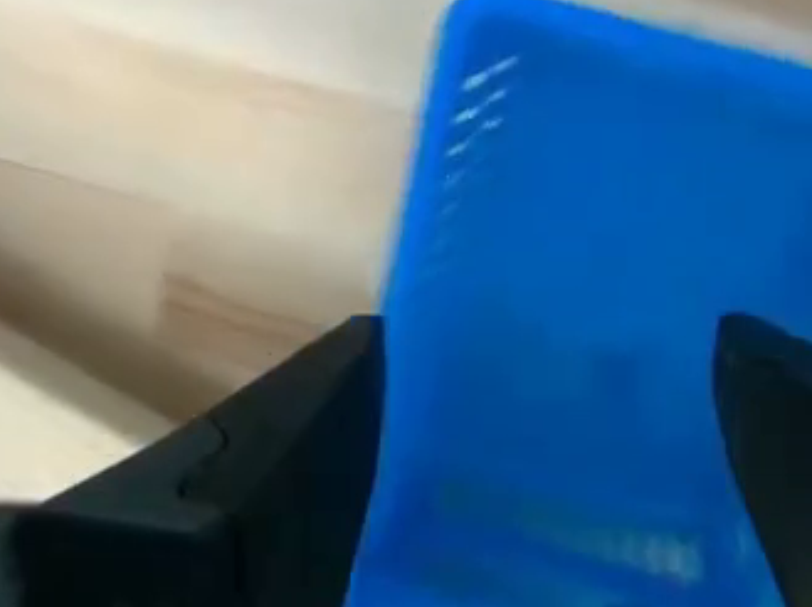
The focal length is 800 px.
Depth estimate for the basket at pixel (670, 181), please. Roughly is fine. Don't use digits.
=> One hundred ninety-nine millimetres
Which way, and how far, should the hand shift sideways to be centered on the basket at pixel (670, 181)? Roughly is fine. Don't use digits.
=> Right: thirty-eight millimetres
